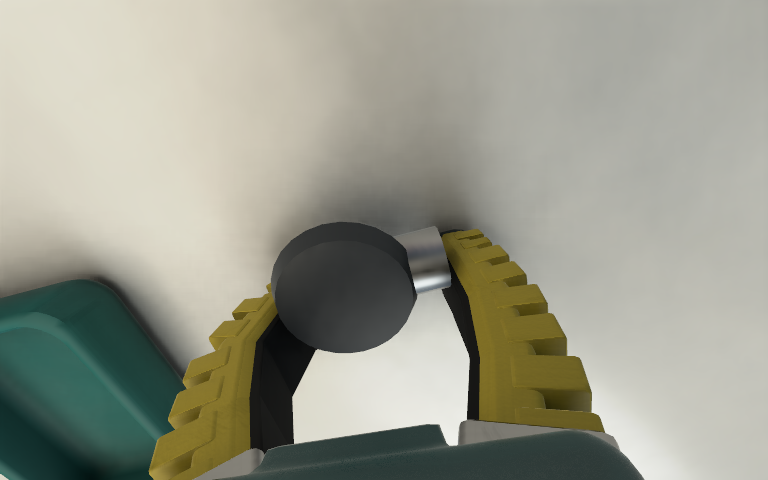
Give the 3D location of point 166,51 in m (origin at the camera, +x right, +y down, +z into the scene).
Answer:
(-0.070, -0.060, 0.103)

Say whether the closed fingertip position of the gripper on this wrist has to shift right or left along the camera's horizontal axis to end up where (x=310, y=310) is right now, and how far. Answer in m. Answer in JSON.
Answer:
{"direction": "left", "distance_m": 0.024}

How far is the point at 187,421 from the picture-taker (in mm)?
78

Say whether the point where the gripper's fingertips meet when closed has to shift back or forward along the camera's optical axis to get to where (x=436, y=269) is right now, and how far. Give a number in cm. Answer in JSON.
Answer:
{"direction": "back", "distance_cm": 3.7}

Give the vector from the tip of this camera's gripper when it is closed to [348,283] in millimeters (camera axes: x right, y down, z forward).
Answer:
(-11, -4, -41)

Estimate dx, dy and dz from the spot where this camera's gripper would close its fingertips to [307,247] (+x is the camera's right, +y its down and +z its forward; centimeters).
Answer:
(-2.3, -1.5, -4.5)

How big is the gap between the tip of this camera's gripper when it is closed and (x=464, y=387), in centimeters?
8.8

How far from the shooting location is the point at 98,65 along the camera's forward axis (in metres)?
0.103

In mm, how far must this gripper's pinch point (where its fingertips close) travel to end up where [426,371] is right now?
66

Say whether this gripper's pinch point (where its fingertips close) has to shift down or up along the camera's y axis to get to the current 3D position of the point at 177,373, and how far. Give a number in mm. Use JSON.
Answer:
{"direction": "down", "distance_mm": 49}

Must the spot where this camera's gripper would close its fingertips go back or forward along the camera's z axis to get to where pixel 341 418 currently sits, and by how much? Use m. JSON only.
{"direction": "forward", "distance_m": 0.045}

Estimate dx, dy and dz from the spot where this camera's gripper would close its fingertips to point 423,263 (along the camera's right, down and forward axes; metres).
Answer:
(0.012, -0.010, -0.037)

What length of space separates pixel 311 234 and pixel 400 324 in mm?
42

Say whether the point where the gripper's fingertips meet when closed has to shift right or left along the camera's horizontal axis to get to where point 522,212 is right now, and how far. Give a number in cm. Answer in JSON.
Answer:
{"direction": "right", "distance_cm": 5.8}

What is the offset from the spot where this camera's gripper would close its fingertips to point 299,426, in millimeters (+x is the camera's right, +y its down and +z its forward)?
(-49, 90, 45)

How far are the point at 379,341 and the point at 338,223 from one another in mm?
44

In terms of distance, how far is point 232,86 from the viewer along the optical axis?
10.8 cm

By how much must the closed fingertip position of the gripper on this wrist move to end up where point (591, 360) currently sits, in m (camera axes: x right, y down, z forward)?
(0.113, 0.049, 0.036)

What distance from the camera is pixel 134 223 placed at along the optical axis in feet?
0.415

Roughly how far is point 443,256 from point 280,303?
0.176ft
